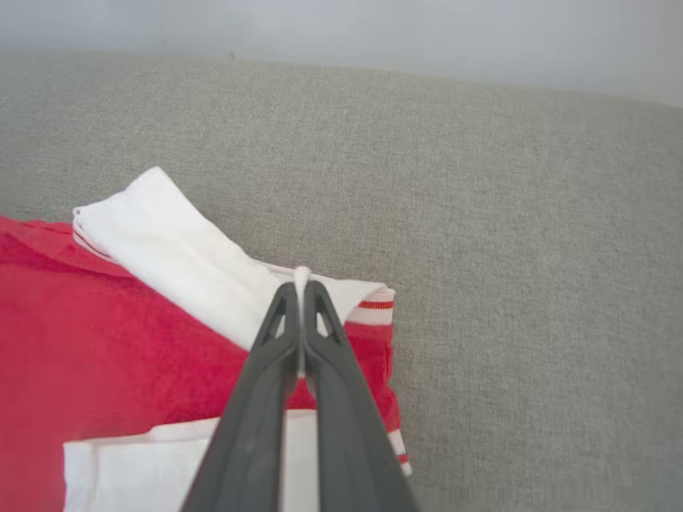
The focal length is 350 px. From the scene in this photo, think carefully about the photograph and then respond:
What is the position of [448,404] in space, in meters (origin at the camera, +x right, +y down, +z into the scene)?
(0.053, 0.073, 0.170)

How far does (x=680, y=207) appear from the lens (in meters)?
0.251

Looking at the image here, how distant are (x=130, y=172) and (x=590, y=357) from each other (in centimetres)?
30.6

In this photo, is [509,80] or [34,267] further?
[509,80]

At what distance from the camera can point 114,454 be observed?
5.89 inches

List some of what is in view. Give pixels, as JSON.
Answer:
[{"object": "white sleeve", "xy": [177, 248]}]

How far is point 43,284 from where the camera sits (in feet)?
0.623

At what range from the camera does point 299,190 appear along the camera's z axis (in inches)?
9.19

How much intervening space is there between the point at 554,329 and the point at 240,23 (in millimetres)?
428

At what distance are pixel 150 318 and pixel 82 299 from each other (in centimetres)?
4.4

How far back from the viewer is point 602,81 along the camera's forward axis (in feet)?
1.292

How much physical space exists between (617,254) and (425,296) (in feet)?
0.413

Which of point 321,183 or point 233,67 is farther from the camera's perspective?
point 233,67

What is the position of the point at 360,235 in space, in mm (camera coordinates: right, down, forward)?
(11, -13, 217)

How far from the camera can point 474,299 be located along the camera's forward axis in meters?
0.198

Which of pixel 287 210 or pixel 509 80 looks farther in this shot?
pixel 509 80

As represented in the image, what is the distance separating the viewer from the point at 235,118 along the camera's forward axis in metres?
0.274

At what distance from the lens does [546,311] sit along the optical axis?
198 mm
